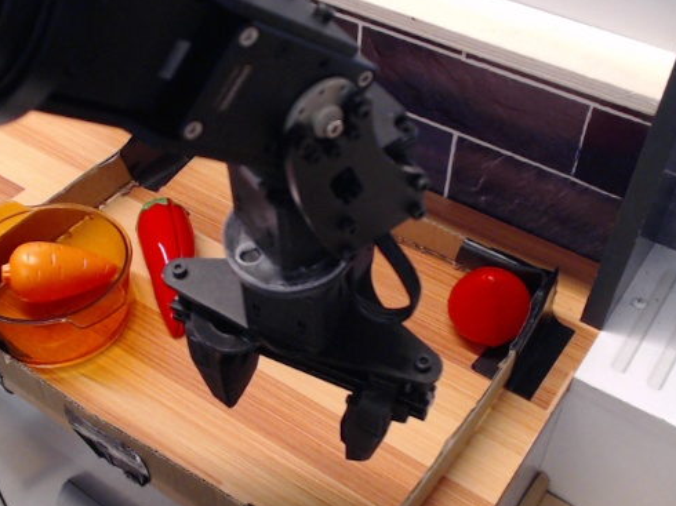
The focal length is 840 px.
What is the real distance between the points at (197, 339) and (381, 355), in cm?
6.8
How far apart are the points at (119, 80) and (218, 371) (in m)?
0.17
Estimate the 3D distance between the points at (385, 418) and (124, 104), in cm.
16.1
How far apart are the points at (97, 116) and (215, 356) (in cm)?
15.7
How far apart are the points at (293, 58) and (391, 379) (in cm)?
14.1
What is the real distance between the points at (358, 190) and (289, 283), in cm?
3.8
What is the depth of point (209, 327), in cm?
29.9
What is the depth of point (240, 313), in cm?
28.4
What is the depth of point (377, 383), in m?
0.28
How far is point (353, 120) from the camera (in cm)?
18.8
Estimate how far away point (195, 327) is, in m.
0.30
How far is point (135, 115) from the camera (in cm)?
16.2
